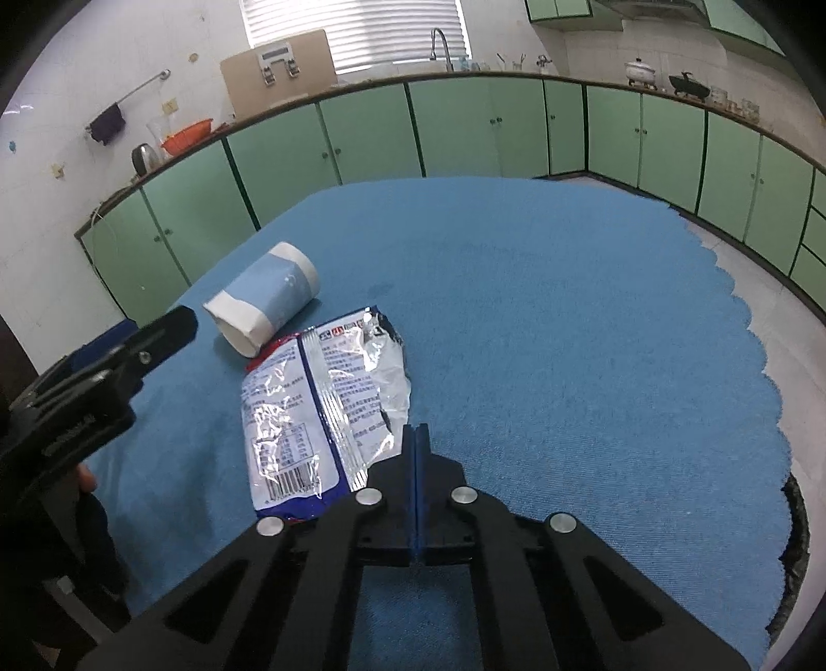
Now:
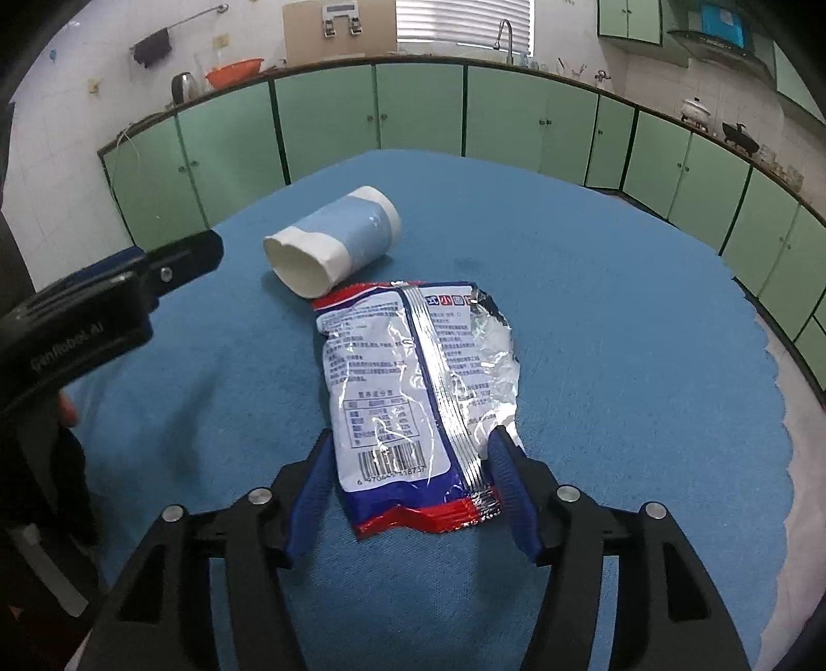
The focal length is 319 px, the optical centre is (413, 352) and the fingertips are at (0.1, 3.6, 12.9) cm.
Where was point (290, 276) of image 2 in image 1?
[233, 339]
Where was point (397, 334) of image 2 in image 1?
[294, 374]
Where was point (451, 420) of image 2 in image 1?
[340, 436]
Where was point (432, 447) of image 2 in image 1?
[324, 464]
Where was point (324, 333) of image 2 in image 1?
[246, 388]
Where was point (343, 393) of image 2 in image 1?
[251, 433]
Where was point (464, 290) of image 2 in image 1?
[358, 316]
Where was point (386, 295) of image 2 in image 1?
[288, 344]
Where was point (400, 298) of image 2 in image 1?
[297, 343]
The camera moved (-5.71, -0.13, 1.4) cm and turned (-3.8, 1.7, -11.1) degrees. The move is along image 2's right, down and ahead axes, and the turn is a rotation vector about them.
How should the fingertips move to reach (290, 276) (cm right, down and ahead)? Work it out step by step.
Match in image 1: (233, 339)
Lens distortion: too large to triangulate
Depth ≈ 17.9 cm
Right of the camera ≈ -7.5 cm
Down from the camera ≈ -4.6 cm
From the fingertips = (right, down, depth) - fingertips = (-7.5, -4.6, 17.9) - (0.1, 3.6, 12.9) = (-7.6, -8.2, 5.0) cm
Would the fingertips close on that exact spot? no
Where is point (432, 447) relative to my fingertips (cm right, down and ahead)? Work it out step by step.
Match in image 1: (324, 464)
Lens distortion: too large to triangulate
Depth ≈ 10.9 cm
Right of the camera ≈ 0.7 cm
Down from the camera ≈ 3.4 cm
From the fingertips = (right, down, depth) - fingertips = (0.7, 3.4, 10.9) - (0.1, 3.6, 12.9) = (0.6, -0.2, -2.0) cm
Would the fingertips close on that exact spot? yes
